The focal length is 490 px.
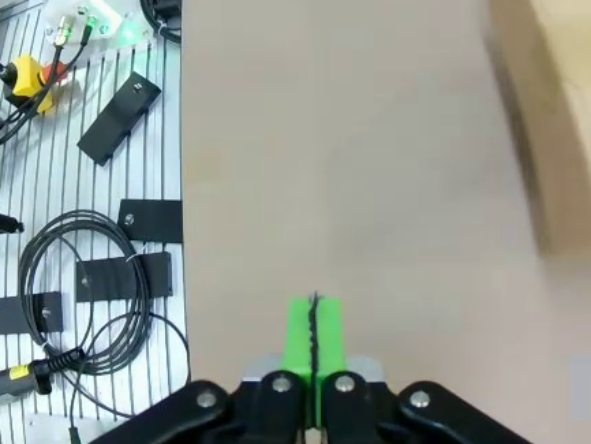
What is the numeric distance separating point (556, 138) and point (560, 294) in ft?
0.531

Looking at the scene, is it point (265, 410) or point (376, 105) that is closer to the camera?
point (265, 410)

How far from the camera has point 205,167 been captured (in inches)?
19.88

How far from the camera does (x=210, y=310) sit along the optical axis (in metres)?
0.469

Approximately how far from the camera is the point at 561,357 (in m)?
0.393

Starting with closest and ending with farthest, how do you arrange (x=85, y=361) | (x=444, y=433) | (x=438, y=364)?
(x=444, y=433)
(x=438, y=364)
(x=85, y=361)

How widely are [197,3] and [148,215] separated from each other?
0.291m

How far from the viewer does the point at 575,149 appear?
0.292 m

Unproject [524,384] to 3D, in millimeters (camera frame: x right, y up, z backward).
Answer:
(208, -150, -395)

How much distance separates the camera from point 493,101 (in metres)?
0.457

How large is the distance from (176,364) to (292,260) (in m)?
0.261

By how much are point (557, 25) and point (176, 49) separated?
588 millimetres

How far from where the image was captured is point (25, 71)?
68.8 cm

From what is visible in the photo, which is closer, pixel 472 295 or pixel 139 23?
pixel 472 295

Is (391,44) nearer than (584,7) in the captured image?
No

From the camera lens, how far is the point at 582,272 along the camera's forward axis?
405mm

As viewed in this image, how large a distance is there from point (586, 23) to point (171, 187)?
554 millimetres

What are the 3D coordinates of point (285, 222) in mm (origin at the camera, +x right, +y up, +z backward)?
(-9, 0, -474)

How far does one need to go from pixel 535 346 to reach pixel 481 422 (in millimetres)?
366

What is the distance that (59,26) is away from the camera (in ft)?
2.295

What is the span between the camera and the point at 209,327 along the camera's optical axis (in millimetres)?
465

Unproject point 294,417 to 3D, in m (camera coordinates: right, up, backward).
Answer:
(0.000, -0.041, -0.097)

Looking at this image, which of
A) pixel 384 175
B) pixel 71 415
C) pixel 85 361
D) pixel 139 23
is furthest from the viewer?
pixel 139 23
